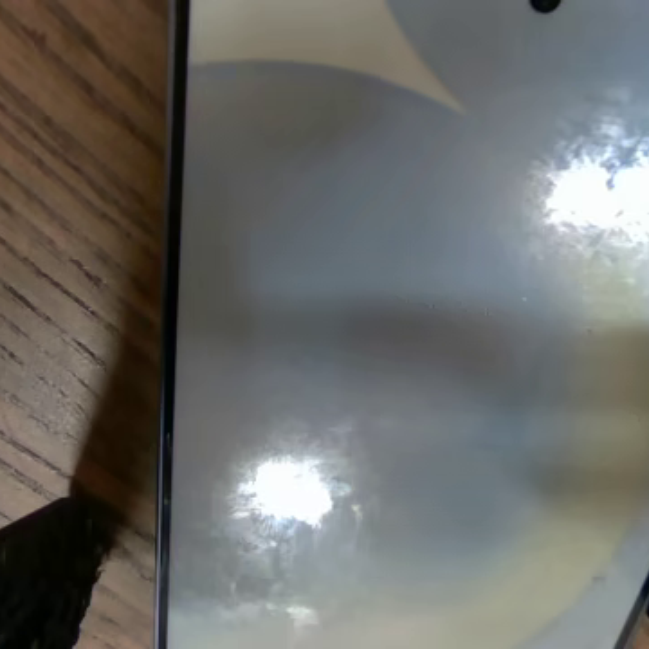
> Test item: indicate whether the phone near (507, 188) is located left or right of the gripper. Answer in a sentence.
Relative to the gripper, the phone near (507, 188) is on the right.
